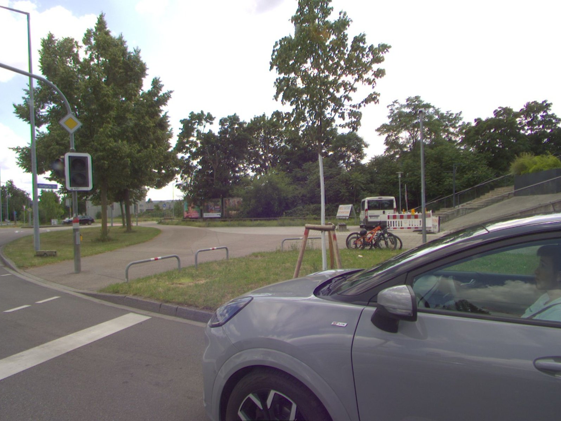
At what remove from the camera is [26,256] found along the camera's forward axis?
1207cm

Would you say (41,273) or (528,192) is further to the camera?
(528,192)

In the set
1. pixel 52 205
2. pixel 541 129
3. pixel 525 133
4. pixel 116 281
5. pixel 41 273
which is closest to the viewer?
pixel 116 281

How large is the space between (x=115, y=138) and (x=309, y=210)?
28420 millimetres

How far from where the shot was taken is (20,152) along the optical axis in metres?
18.1

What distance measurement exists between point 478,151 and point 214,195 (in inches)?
1366

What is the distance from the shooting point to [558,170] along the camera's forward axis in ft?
57.8

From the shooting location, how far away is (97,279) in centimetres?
828

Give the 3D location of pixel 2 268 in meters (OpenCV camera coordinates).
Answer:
(-8.52, 1.71, 10.28)

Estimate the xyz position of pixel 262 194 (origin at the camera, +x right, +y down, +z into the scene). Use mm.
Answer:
(-2284, -1960, 43505)

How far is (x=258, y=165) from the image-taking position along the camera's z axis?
223 ft

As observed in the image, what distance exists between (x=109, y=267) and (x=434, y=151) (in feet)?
135

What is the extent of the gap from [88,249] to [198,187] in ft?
120

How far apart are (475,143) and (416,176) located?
23.2 ft

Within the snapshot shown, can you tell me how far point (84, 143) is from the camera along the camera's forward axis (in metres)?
18.6

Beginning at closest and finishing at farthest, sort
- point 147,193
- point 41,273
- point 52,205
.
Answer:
point 41,273
point 147,193
point 52,205

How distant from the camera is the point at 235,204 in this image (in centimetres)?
4927

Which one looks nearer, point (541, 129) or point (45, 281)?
point (45, 281)

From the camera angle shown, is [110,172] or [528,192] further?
[528,192]

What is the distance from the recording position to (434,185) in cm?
4080

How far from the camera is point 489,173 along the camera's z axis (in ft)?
124

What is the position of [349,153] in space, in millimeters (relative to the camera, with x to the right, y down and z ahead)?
(10082, -8051, 51344)

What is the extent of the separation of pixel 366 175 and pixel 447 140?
42.9 feet
